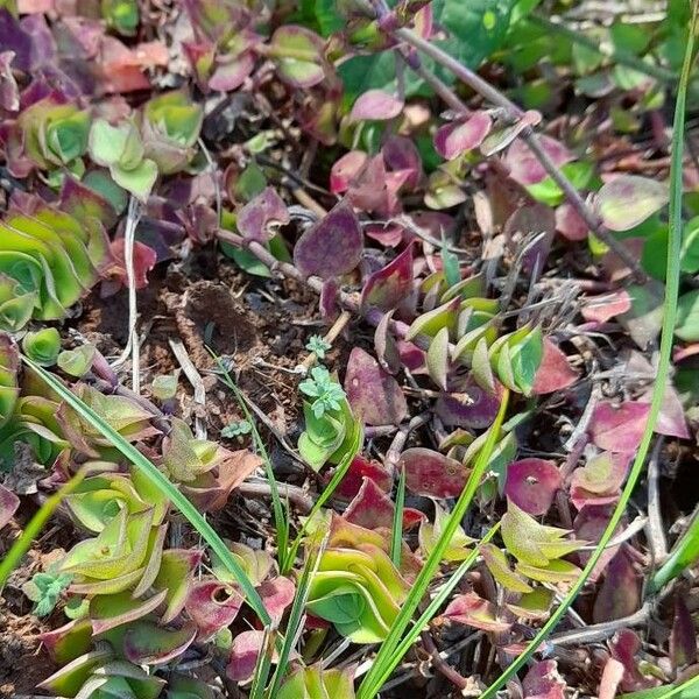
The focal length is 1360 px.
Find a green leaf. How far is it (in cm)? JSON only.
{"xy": [136, 178], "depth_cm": 32.6}
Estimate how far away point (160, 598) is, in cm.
27.4
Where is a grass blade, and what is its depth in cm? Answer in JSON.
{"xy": [431, 560], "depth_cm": 27.1}
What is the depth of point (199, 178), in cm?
34.3
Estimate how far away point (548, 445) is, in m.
0.327
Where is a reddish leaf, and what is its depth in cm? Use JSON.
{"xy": [376, 509], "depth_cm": 29.6}
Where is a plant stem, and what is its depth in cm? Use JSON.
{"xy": [528, 140], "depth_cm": 32.0}
